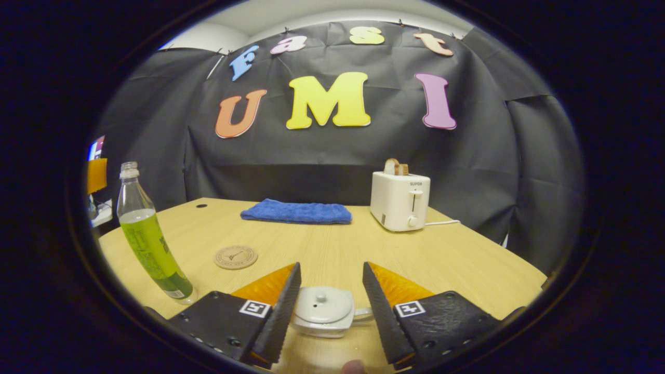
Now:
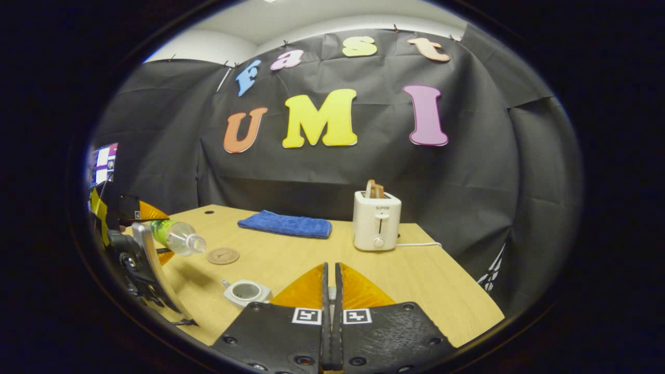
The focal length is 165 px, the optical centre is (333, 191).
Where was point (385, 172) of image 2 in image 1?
[400, 153]
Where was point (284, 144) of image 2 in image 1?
[289, 125]
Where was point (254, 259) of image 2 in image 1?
[279, 255]
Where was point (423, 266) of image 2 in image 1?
[457, 240]
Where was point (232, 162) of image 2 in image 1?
[226, 148]
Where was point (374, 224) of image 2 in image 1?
[407, 201]
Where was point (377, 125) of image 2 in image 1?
[390, 107]
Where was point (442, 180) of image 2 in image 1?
[451, 162]
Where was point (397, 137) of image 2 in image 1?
[411, 119]
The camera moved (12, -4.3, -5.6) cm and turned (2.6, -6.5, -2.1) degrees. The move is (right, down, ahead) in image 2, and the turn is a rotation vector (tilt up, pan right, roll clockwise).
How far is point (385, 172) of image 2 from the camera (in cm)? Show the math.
In image 1: (400, 153)
Lens distortion: too large to triangulate
Depth ≈ 59.7 cm
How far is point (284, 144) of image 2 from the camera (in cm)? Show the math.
In image 1: (289, 125)
Lens distortion: too large to triangulate
Depth ≈ 70.2 cm
